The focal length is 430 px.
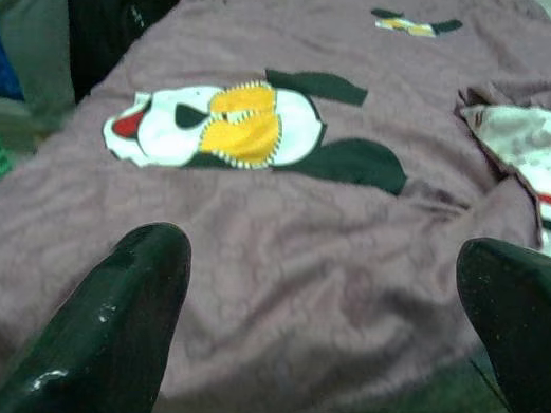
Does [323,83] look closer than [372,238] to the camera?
No

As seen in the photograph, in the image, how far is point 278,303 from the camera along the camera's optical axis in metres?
0.202

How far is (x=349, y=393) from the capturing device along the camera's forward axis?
7.66 inches

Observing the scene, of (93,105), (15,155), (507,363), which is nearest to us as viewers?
(507,363)

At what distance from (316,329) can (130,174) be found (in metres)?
0.171

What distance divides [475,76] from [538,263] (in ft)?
1.521

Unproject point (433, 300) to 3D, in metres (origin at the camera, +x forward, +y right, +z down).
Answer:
(0.179, 0.067, 0.040)

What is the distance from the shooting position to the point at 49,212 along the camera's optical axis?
0.857ft

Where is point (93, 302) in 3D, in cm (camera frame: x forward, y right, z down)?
(6.6, -2.7, 1.4)

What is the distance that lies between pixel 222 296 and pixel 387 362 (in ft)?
0.269

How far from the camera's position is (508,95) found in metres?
0.346

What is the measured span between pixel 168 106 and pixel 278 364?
287 millimetres

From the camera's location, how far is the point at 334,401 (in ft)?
0.644

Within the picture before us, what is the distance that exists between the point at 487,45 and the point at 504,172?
37.6 centimetres

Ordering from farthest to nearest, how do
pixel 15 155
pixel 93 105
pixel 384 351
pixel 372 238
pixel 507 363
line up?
pixel 15 155, pixel 93 105, pixel 372 238, pixel 384 351, pixel 507 363

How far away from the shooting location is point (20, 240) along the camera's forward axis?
0.803ft

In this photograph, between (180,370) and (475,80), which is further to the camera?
(475,80)

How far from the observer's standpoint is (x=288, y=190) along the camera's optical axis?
26.0cm

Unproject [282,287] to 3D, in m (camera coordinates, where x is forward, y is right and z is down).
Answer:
(0.206, 0.004, 0.039)

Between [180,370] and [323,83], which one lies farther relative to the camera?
[323,83]

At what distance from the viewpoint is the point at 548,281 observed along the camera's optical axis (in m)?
0.069

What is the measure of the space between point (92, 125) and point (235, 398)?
0.942 feet

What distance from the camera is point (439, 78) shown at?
0.467m
